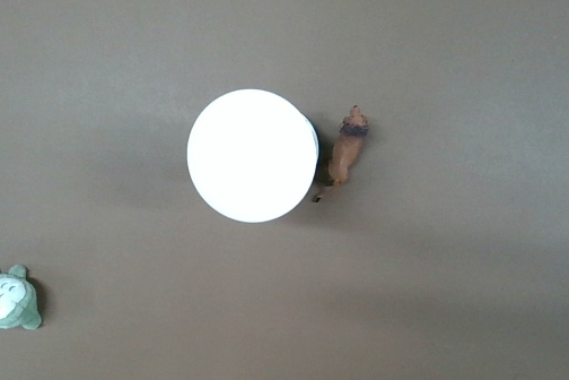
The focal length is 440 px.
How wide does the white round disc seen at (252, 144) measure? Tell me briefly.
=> It measures about 4.5 inches.
